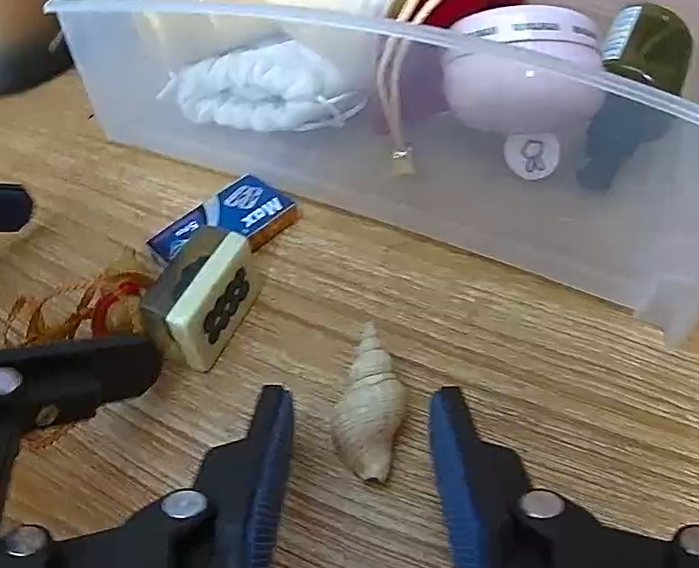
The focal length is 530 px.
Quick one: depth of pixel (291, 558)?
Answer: Roughly 11.2 cm.
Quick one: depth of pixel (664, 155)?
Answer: Roughly 10.6 cm.
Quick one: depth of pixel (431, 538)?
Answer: Roughly 11.4 cm.
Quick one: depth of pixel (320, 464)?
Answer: Roughly 12.7 cm.
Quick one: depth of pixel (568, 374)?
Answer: Roughly 14.0 cm.
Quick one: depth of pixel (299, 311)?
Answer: Roughly 15.9 cm.
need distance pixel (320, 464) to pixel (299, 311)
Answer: Roughly 4.9 cm.
